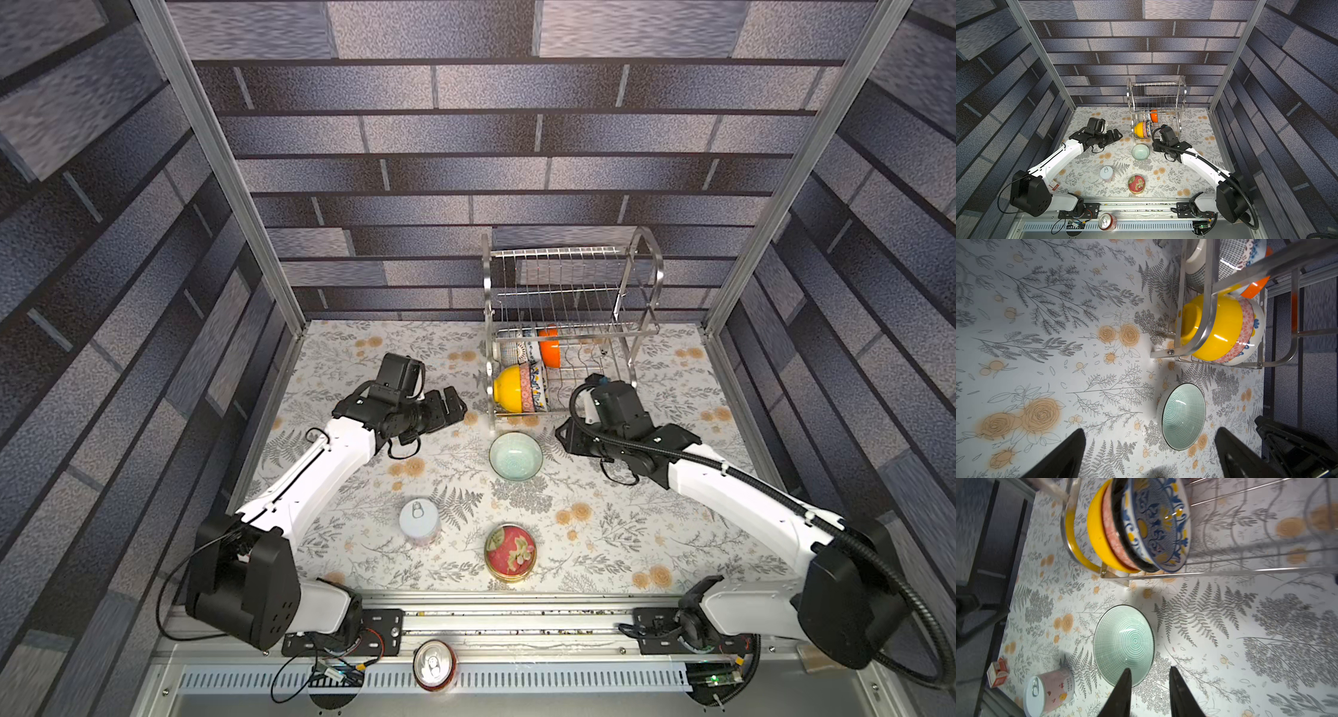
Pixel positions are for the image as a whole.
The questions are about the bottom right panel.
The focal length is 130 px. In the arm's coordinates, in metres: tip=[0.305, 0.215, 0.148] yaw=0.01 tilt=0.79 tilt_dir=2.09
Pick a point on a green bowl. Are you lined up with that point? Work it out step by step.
Green bowl: pixel (1123, 643)
Where the gripper would land if it went straight down: (1187, 649)
Error right in the image ≈ -0.120 m
Error up in the image ≈ 0.004 m
Image right, in the arm's axes = (cos(yaw), sin(yaw)) = (cos(0.01), sin(0.01)) = (1.000, 0.010)
Image up, in the arm's axes = (-sin(yaw), cos(yaw)) = (-0.010, 1.000)
Move = error right · image right + error up · image up = -0.120 · (1.000, 0.010) + 0.004 · (-0.010, 1.000) = (-0.120, 0.003) m
Target = tip + move = (0.305, 0.215) + (-0.120, 0.003) = (0.185, 0.218) m
Length of the move = √((-0.120)² + 0.003²) = 0.120 m
Lined up (within 0.02 m)? 0.120 ≥ 0.02, so no
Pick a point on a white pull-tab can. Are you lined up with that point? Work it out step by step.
White pull-tab can: pixel (1047, 691)
Where the gripper would land if it went straight down: (1187, 649)
Error right in the image ≈ -0.260 m
Error up in the image ≈ -0.083 m
Image right, in the arm's axes = (cos(yaw), sin(yaw)) = (cos(0.01), sin(0.01)) = (1.000, 0.010)
Image up, in the arm's axes = (-sin(yaw), cos(yaw)) = (-0.010, 1.000)
Move = error right · image right + error up · image up = -0.260 · (1.000, 0.010) + (-0.083) · (-0.010, 1.000) = (-0.259, -0.086) m
Target = tip + move = (0.305, 0.215) + (-0.259, -0.086) = (0.046, 0.129) m
Length of the move = √((-0.259)² + (-0.086)²) = 0.273 m
Lined up (within 0.02 m)? 0.273 ≥ 0.02, so no
